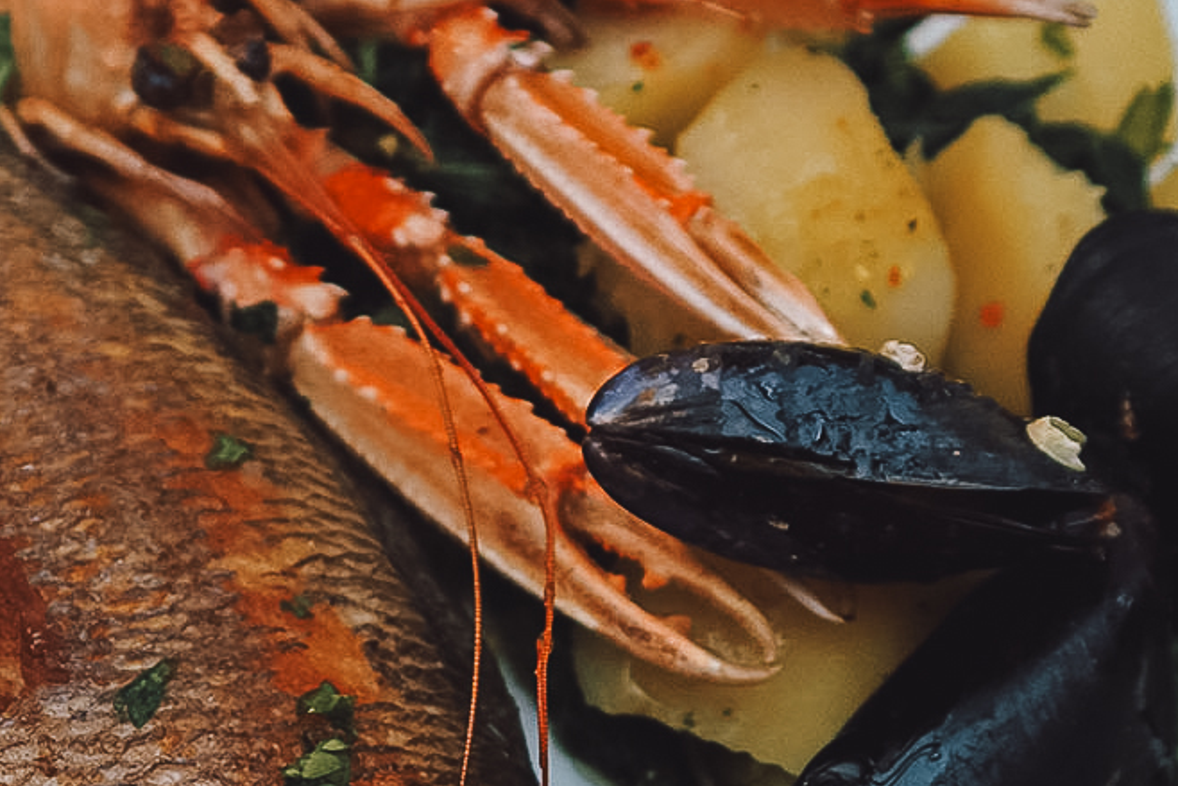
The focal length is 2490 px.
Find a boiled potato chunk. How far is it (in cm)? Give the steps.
Position in the image: (795, 681)
Edges: (597, 708), (960, 595)
Apparent size = √((960 - 597)² + (708 - 595)²) = 380 px
Actual size ≈ 4.2 cm
Depth = focal length × actual size / apparent size = 2490 × 4.2 / 380 = 27.5 cm
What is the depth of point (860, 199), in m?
0.298
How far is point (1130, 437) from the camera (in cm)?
27.4
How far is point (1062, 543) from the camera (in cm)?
25.1
